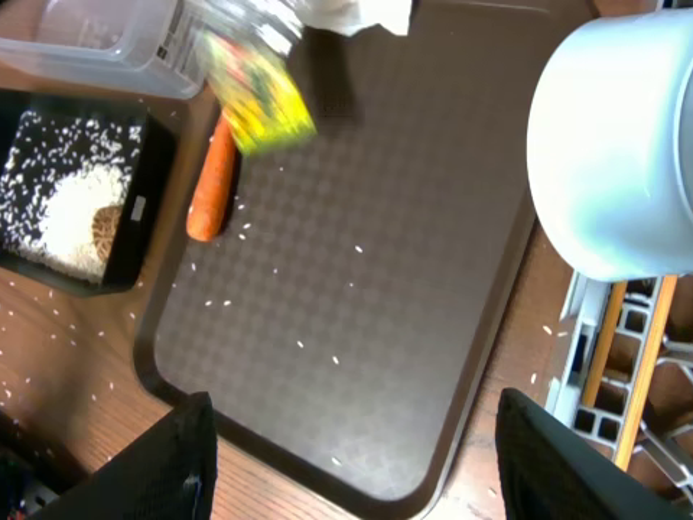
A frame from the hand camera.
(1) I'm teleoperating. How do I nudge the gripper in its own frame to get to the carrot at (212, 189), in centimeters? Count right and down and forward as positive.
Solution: [-13.0, 4.4, 32.0]
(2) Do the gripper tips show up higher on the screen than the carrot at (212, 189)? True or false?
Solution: False
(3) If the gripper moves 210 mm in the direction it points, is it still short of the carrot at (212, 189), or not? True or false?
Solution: True
